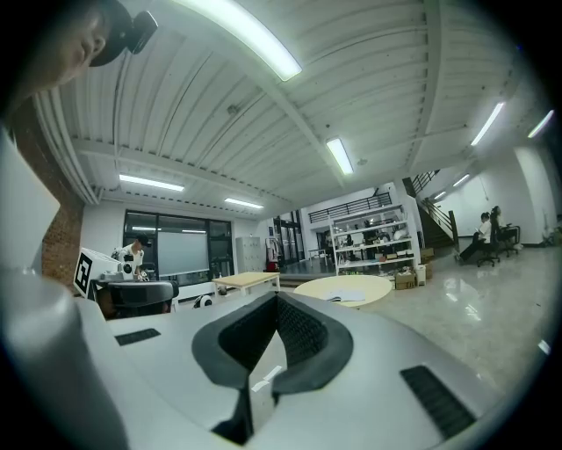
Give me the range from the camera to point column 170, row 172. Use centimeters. Roughly 214.6 centimeters from the viewpoint.
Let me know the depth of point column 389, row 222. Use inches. Around 110.4 inches.
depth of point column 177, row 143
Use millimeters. 1550 millimeters or so.
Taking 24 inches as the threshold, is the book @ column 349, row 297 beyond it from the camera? Yes.
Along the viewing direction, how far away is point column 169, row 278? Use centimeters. Roughly 312.8 centimeters from the viewpoint.
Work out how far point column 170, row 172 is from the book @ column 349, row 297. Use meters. roughly 3.444 meters
